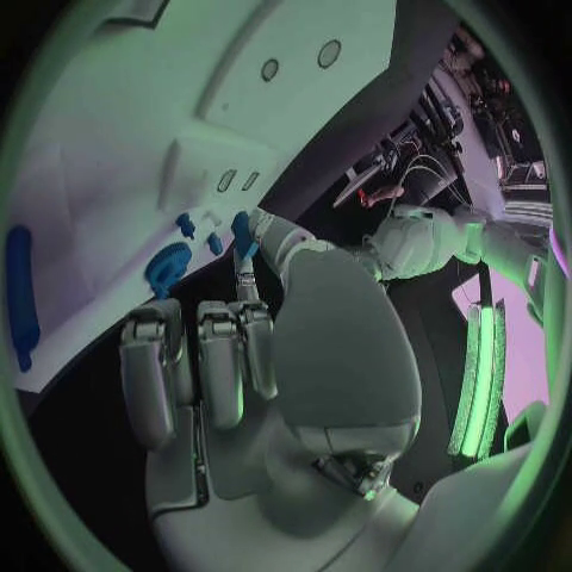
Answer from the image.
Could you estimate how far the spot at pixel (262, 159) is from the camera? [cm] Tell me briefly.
Depth: 14.4 cm.
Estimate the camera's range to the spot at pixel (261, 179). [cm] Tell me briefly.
Its depth is about 18.2 cm.
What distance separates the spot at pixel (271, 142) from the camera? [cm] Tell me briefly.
That's 13.0 cm.
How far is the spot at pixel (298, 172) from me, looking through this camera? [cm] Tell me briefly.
That's 24.6 cm.
